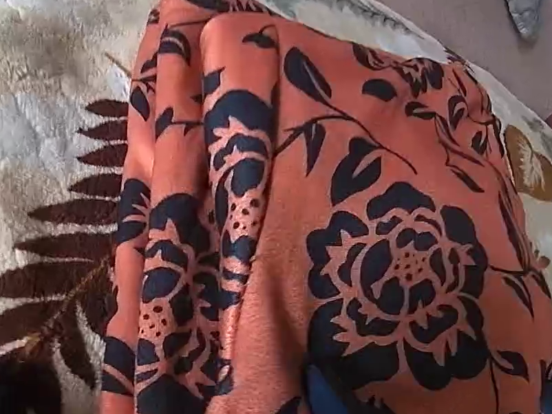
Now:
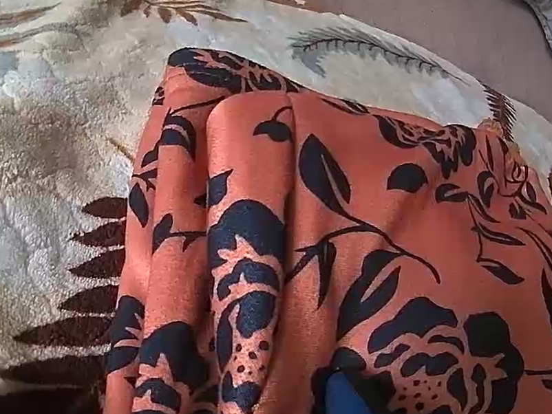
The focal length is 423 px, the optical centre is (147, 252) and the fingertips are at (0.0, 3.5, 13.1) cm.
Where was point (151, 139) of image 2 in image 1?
[149, 50]
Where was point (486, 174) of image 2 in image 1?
[458, 98]
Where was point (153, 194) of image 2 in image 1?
[153, 94]
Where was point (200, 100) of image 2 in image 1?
[193, 18]
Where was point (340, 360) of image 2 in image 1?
[339, 223]
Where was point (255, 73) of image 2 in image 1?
[241, 1]
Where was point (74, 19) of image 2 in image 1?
out of view
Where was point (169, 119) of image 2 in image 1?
[166, 33]
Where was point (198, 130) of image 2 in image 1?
[192, 42]
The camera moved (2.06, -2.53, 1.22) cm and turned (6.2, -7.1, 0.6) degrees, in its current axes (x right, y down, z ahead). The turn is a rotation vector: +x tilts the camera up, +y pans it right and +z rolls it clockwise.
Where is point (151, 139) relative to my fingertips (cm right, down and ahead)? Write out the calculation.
Match in image 1: (149, 50)
Lens distortion: large, but it has little effect on this depth
With the camera's turn undone = (149, 50) rotated by (-6.2, 7.1, -0.6) degrees = (199, 102)
Shift in x = 199 - 151 = 48 px
Pixels from centre = 199 - 147 = 52 px
Depth = (focal length · move right - pixels from centre · move ahead) / shift = (423 · 2.06 - 52 · 1.22) / 48 = (871.38 - 63.44) / 48 = 807.94 / 48 = 16.8 cm
Right of the camera = (x - centre x) · depth / focal length = (151 - 147) · 16.8 / 423 = 0.2 cm
Down from the camera = (y - centre y) · depth / focal length = (139 - 252) · 16.8 / 423 = -4.5 cm
Offset = (right, down, depth) - fingertips = (0.2, -4.5, 16.8) - (0.0, 3.5, 13.1) = (0.2, -8.0, 3.7) cm
Would the fingertips close on that exact spot? no
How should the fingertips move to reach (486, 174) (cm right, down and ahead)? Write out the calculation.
Match in image 1: (458, 98)
Lens distortion: too large to triangulate
Estimated depth ≈ 14.0 cm
Right of the camera ≈ 15.1 cm
Down from the camera ≈ -3.5 cm
Offset = (right, down, depth) - fingertips = (15.1, -3.5, 14.0) - (0.0, 3.5, 13.1) = (15.1, -7.0, 0.9) cm
Would the fingertips close on that exact spot? no
